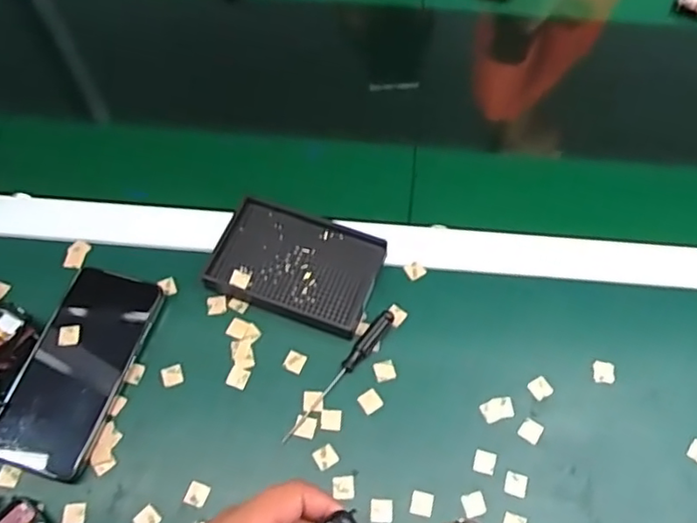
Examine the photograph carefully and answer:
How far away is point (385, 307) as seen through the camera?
0.523m

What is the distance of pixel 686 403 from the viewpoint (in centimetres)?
48.3

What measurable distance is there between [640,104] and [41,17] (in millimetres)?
1326

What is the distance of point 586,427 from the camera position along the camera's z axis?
0.480 meters

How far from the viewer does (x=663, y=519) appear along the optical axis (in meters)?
0.447

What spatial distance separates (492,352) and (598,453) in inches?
4.34

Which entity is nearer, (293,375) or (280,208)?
(293,375)

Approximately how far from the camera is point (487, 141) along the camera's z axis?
1710mm

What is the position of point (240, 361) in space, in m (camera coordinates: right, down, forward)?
(-0.087, 0.082, 0.505)

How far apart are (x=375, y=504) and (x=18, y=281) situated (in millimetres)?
359

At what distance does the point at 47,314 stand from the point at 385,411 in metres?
0.283

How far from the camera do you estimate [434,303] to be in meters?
0.531

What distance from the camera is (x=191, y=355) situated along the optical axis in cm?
51.3

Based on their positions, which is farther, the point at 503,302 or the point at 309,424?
the point at 503,302

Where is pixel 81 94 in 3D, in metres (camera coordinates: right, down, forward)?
(-0.459, -0.288, 1.077)

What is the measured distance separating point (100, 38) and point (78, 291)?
0.652 meters

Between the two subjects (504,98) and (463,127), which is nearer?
(504,98)

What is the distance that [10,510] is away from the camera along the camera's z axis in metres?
0.445

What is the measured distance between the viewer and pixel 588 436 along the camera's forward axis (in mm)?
476

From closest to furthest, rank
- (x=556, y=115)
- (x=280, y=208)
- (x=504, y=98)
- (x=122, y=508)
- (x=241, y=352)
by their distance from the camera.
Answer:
(x=122, y=508) → (x=241, y=352) → (x=280, y=208) → (x=504, y=98) → (x=556, y=115)

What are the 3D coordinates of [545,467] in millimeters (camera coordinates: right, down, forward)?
(150, 157, 465)

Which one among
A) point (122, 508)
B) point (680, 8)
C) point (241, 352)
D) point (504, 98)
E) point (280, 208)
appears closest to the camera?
point (122, 508)

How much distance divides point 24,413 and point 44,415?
1.6 cm
